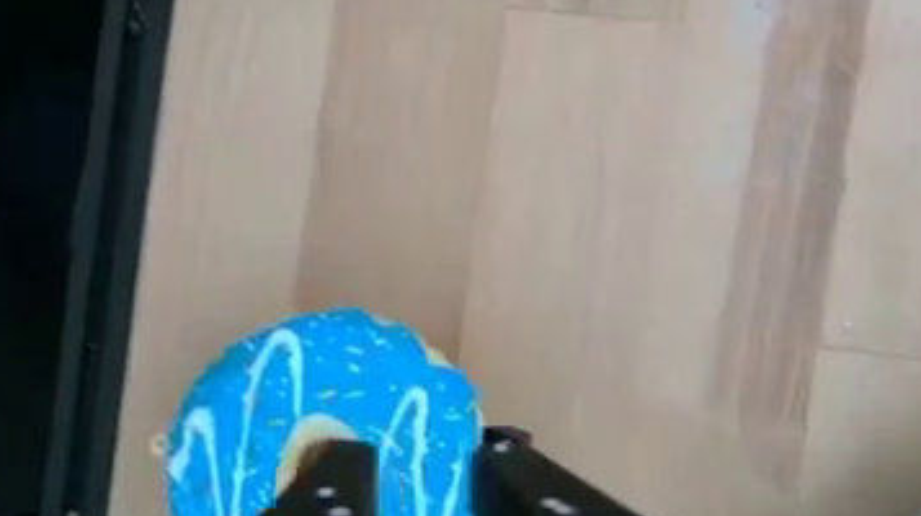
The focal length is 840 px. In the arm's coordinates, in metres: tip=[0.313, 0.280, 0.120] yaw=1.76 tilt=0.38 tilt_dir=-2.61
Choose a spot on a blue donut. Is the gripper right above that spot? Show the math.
Blue donut: pixel (334, 375)
Spot straight below the gripper: (439, 394)
Gap right in the image: about -0.025 m
Gap up in the image: about 0.004 m
Image right, in the arm's axes = (cos(yaw), sin(yaw)) = (cos(1.76), sin(1.76)) = (-0.188, 0.982)
Image up, in the arm's axes = (-sin(yaw), cos(yaw)) = (-0.982, -0.188)
Move = gap right * image right + gap up * image up = -0.025 * (-0.188, 0.982) + 0.004 * (-0.982, -0.188) = (0.001, -0.025) m
Goal = tip + move = (0.313, 0.280) + (0.001, -0.025) = (0.314, 0.255) m
Distance to move = sqrt(0.001^2 + (-0.025)^2) = 0.025 m
Lined up (within 0.02 m)? 0.025 >= 0.02, so no
